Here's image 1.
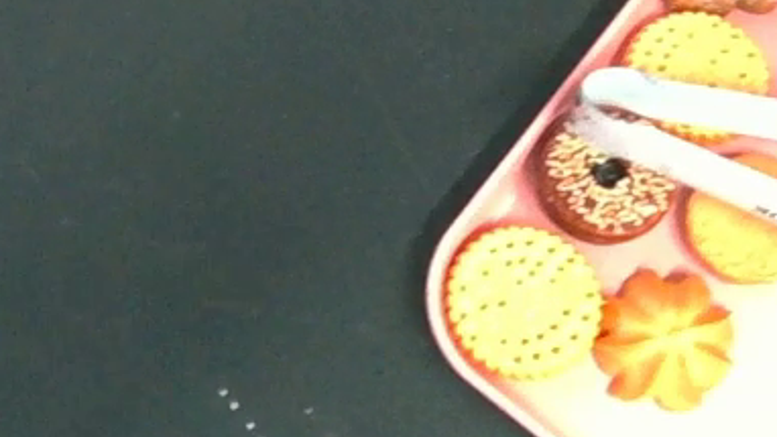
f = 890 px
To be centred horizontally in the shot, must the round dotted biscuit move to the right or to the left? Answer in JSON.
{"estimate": "left"}

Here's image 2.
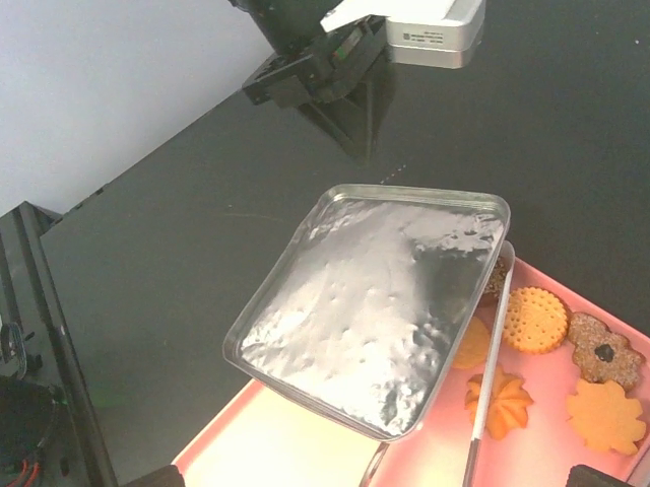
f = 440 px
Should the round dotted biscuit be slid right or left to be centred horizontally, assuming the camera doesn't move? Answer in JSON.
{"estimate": "left"}

